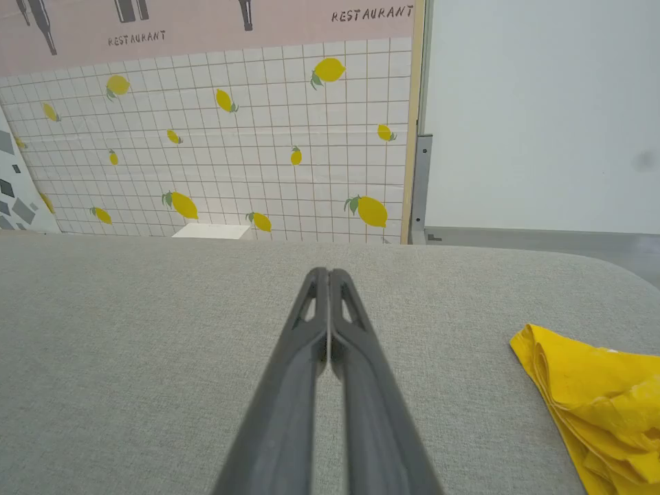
Depth ordering question: the spot at pixel (281, 381) in front of the spot at pixel (91, 134) relative to the camera? Answer yes or no. Yes
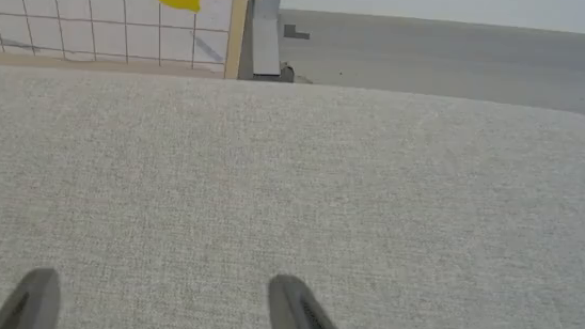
Depth ordering question: the spot at pixel (301, 139) in front of the spot at pixel (506, 92) relative to the camera? Answer yes or no. Yes
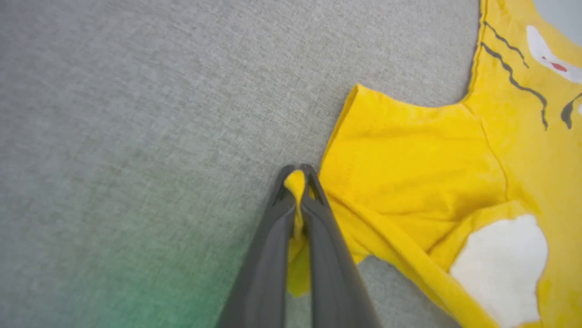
Depth ordering question: the spot at pixel (420, 209) in front of the spot at pixel (162, 41) relative to the camera? Answer yes or no. No
